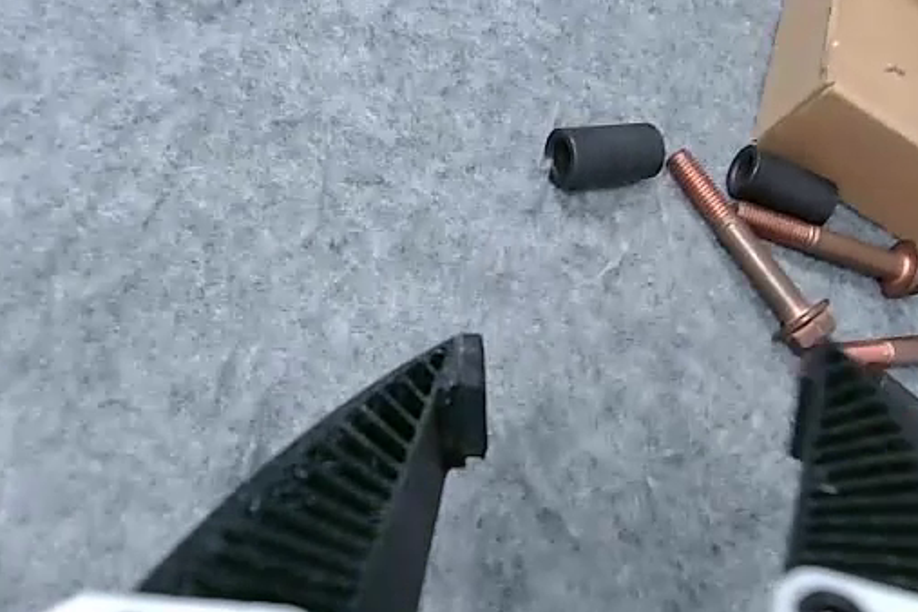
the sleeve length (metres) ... 0.039
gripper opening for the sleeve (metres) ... 0.020
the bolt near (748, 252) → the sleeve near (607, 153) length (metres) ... 0.056
